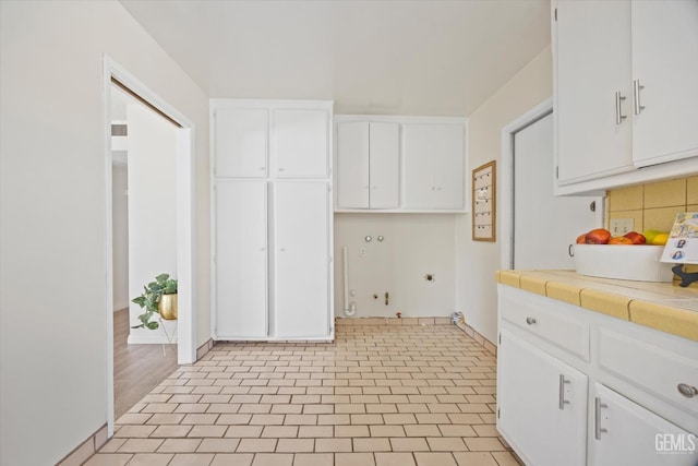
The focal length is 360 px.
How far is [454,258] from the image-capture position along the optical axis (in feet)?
14.4

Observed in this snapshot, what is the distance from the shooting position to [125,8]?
6.70 feet

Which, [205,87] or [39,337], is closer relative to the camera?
[39,337]

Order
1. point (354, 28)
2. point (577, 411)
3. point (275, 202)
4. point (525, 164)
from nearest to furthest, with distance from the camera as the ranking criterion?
point (577, 411) < point (354, 28) < point (525, 164) < point (275, 202)

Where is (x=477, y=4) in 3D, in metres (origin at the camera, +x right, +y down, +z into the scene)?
(0.71, -1.26, 1.99)

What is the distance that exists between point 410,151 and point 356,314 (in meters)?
2.01

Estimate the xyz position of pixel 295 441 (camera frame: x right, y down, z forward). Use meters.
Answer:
(-0.29, 1.10, 1.91)

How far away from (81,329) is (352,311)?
9.55ft

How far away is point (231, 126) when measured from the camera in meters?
3.51

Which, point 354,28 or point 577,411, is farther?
point 354,28

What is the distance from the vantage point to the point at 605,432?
1133mm

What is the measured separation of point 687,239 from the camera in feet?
4.20

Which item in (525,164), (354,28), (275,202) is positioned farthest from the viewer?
(275,202)

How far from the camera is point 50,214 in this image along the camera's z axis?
1.53m

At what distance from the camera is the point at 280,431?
200 cm

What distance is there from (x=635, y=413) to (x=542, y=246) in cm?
178

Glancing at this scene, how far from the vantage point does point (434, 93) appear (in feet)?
10.9

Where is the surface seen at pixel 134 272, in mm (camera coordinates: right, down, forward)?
(-2158, 395, 3629)

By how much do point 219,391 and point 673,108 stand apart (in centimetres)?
285

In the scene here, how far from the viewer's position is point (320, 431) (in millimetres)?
2004

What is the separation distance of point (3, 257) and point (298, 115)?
265 cm

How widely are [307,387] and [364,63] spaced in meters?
2.42
